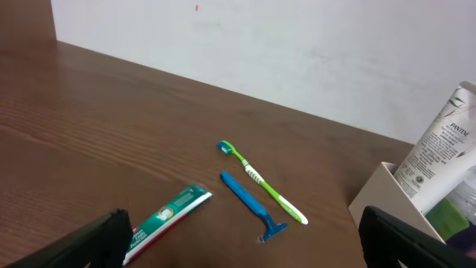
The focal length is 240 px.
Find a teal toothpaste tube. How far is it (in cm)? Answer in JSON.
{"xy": [194, 196], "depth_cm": 29.5}
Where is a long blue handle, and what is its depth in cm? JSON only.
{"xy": [255, 207], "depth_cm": 29.9}
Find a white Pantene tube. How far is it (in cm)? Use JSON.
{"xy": [440, 158], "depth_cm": 25.1}
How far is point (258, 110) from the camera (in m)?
0.562
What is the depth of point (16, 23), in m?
0.525
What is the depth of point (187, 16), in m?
0.543
